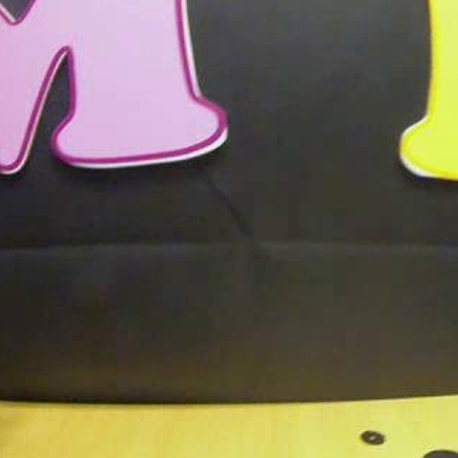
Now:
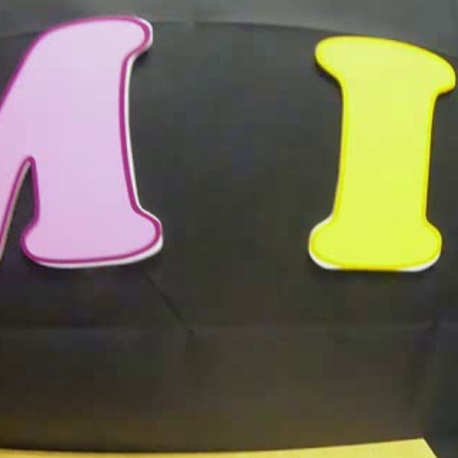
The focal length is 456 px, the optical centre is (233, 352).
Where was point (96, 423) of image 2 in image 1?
[136, 366]
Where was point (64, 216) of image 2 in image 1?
[106, 107]
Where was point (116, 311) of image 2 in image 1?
[166, 223]
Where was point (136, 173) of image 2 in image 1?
[195, 59]
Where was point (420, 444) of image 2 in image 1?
out of view
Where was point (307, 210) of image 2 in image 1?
[397, 111]
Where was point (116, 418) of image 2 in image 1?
[160, 360]
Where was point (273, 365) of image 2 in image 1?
[353, 295]
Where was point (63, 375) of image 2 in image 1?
[99, 307]
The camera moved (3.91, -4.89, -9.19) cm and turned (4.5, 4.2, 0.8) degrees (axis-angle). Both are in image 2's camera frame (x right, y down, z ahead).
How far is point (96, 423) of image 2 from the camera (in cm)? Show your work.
Match in image 1: (136, 366)
Lens distortion: too large to triangulate
Depth: about 60.1 cm
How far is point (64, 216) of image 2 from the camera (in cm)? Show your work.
Match in image 1: (106, 107)
Lens distortion: too large to triangulate
Depth: about 43.1 cm
